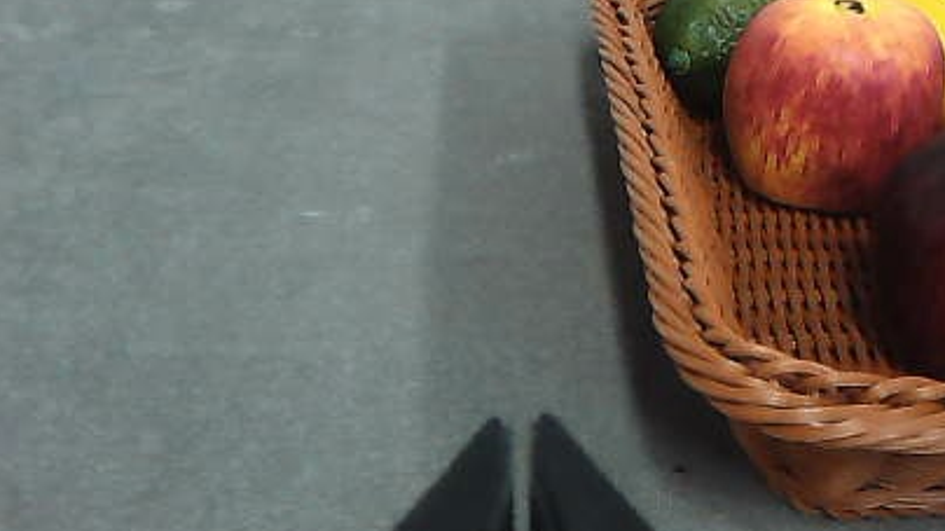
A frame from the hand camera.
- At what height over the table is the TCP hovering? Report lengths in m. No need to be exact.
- 0.12 meters
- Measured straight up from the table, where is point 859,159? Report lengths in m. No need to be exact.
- 0.04 meters
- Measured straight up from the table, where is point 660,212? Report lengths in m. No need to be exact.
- 0.06 meters
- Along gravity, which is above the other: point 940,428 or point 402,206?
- point 940,428
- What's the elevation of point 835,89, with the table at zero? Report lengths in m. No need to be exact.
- 0.06 meters
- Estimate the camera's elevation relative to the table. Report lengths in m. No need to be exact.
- 0.21 meters
